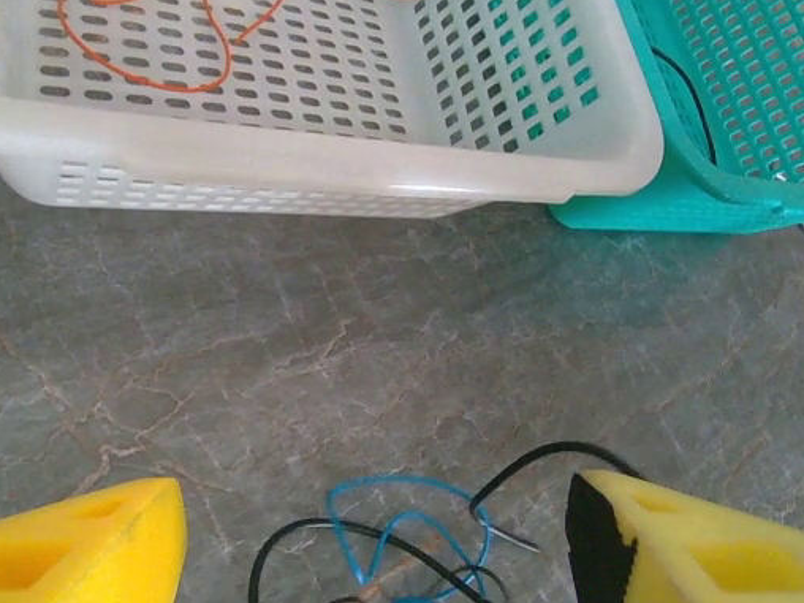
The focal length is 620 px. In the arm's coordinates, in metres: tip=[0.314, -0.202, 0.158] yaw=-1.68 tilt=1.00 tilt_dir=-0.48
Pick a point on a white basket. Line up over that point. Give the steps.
White basket: at (350, 106)
Going straight down, the gripper lands at: (169, 545)
Gap right in the image: about 0.059 m
Gap up in the image: about 0.201 m
Image right, in the arm's axes = (cos(yaw), sin(yaw)) = (cos(-1.68), sin(-1.68)) = (-0.109, -0.994)
Image up, in the arm's axes = (-sin(yaw), cos(yaw)) = (0.994, -0.109)
Move = gap right * image right + gap up * image up = 0.059 * (-0.109, -0.994) + 0.201 * (0.994, -0.109) = (0.193, -0.081) m
Goal = tip + move = (0.314, -0.202) + (0.193, -0.081) = (0.507, -0.283) m
Distance to move = sqrt(0.193^2 + (-0.081)^2) = 0.209 m
Lined up before moving (within 0.02 m)? 0.209 >= 0.02, so no
